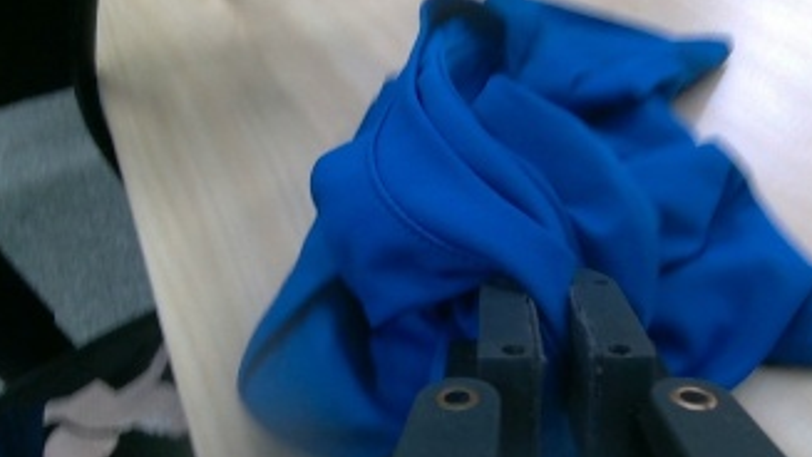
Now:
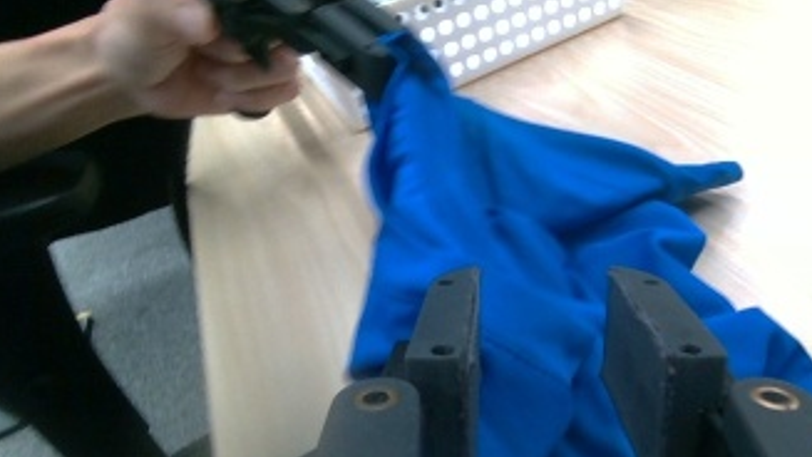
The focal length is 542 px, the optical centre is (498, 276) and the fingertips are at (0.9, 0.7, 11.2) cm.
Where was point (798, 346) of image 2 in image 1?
[743, 182]
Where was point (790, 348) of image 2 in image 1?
[737, 186]
